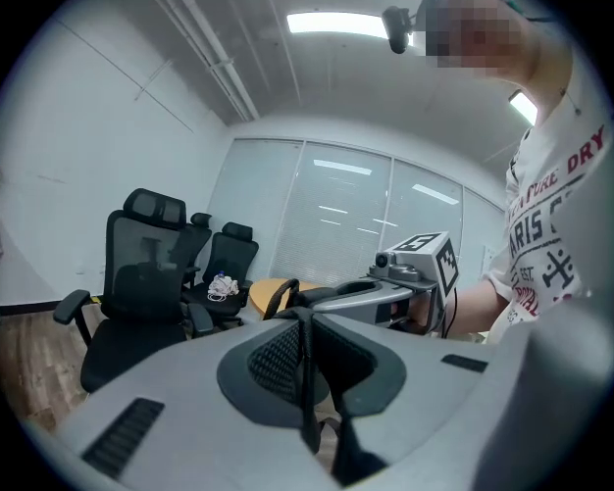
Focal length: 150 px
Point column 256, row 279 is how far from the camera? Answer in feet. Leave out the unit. 5.3
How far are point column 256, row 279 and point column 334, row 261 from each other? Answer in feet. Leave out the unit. 2.9
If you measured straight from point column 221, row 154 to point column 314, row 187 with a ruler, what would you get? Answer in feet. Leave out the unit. 4.9
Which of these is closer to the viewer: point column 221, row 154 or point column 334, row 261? point column 334, row 261
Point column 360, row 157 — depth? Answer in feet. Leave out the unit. 5.1
